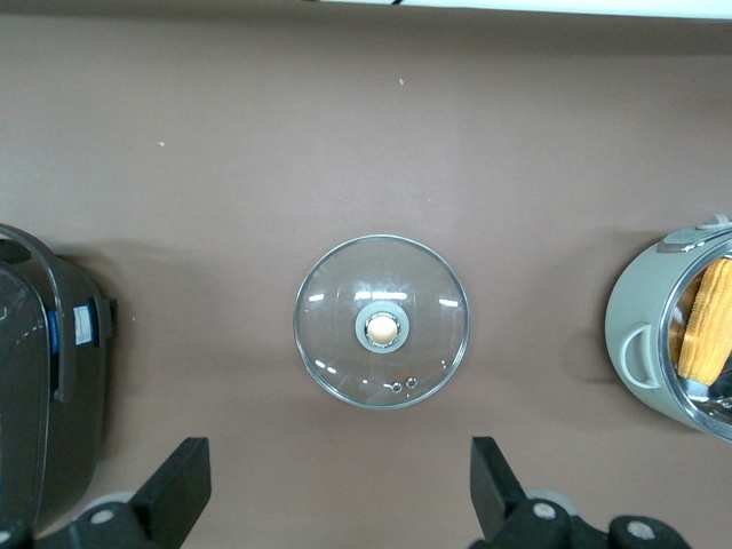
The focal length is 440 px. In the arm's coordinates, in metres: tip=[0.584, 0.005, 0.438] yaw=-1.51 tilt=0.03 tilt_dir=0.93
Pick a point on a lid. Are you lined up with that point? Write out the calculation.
Lid: pixel (382, 303)
Where the gripper would land: (370, 305)
Offset right in the picture ≈ 0.015 m
Offset up in the picture ≈ 0.002 m
Picture right, in the arm's axes = (cos(yaw), sin(yaw)) = (cos(-1.51), sin(-1.51)) = (0.061, -0.998)
Picture up, in the arm's axes = (-sin(yaw), cos(yaw)) = (0.998, 0.061)
Move = offset right · picture right + offset up · picture up = 0.015 · (0.061, -0.998) + 0.002 · (0.998, 0.061) = (0.003, -0.015) m
New position = tip + move = (0.584, 0.005) + (0.003, -0.015) = (0.587, -0.010) m
Length of the move = √(0.003² + (-0.015)²) = 0.015 m
Lined up (within 0.02 m)? 0.015 < 0.02, so yes
